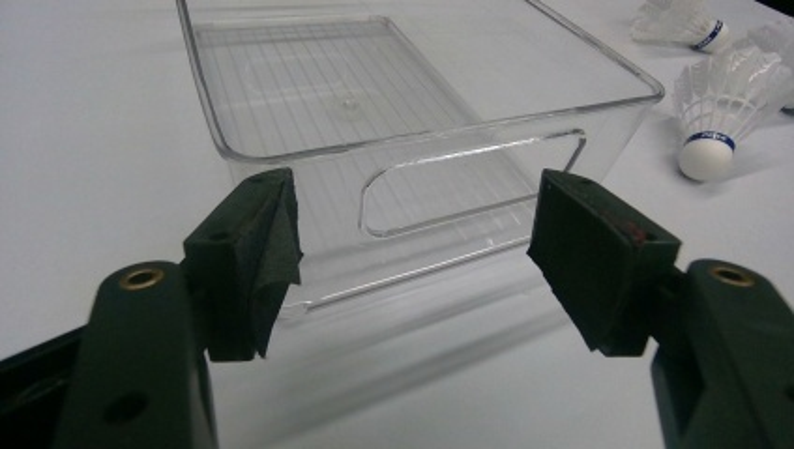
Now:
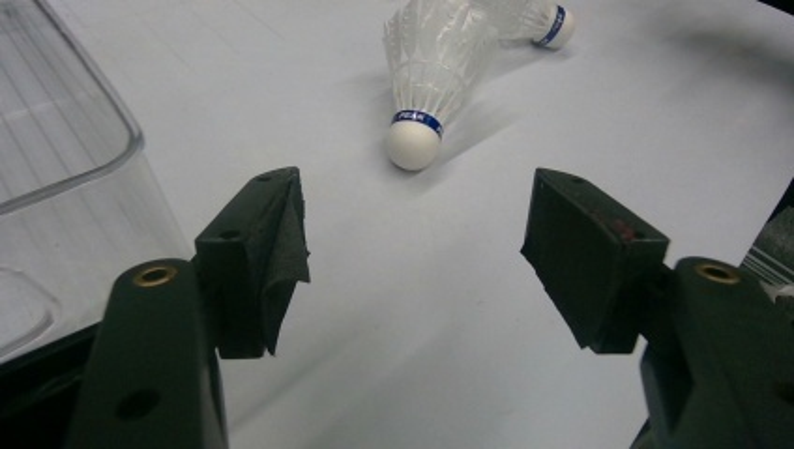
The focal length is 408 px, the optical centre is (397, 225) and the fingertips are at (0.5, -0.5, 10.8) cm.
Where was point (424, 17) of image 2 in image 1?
[736, 63]
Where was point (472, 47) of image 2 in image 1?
[775, 93]
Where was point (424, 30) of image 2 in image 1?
[734, 73]
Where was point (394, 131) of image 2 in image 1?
[693, 146]
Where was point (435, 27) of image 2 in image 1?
[747, 71]
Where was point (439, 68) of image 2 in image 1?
[744, 103]
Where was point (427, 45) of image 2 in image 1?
[737, 85]
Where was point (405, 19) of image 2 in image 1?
[715, 64]
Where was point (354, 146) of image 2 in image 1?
[645, 156]
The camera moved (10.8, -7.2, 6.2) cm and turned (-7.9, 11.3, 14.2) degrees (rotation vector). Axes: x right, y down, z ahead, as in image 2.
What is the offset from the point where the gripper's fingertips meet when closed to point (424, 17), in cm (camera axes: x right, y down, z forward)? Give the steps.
In image 1: (736, 63)
Lens distortion: small
Without the rotation = (736, 63) rotated by (7.9, -11.3, -14.2) degrees = (586, -48)
Disparity in x = 586 − 424 = 162 px
Pixels from centre = 586 − 397 = 189 px
Depth = (focal length × move right − pixels from centre × move ahead) ÷ disparity = (408 × 10.8 − 189 × 6.2) ÷ 162 = (4406.4 − 1171.8) ÷ 162 = 3234.6 ÷ 162 = 20.0 cm
Right of the camera = (x − centre x) × depth ÷ focal length = (424 − 397) × 20.0 ÷ 408 = 1.3 cm
Down from the camera = (y − centre y) × depth ÷ focal length = (17 − 225) × 20.0 ÷ 408 = -10.2 cm
From the fingertips = (right, down, depth) − fingertips = (1.3, -10.2, 20.0) − (0.5, -0.5, 10.8) = (0.8, -9.7, 9.2) cm
Would the fingertips close on that exact spot? no
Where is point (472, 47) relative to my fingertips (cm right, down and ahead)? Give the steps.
In image 1: (775, 93)
Lens distortion: small
Without the rotation = (775, 93) rotated by (7.9, -11.3, -14.2) degrees = (621, -23)
Disparity in x = 621 − 472 = 149 px
Pixels from centre = 621 − 397 = 224 px
Depth = (focal length × move right − pixels from centre × move ahead) ÷ disparity = (408 × 10.8 − 224 × 6.2) ÷ 149 = (4406.4 − 1388.8) ÷ 149 = 3017.6 ÷ 149 = 20.3 cm
Right of the camera = (x − centre x) × depth ÷ focal length = (472 − 397) × 20.3 ÷ 408 = 3.7 cm
Down from the camera = (y − centre y) × depth ÷ focal length = (47 − 225) × 20.3 ÷ 408 = -8.9 cm
From the fingertips = (right, down, depth) − fingertips = (3.7, -8.9, 20.3) − (0.5, -0.5, 10.8) = (3.2, -8.4, 9.5) cm
Would the fingertips close on that exact spot? no
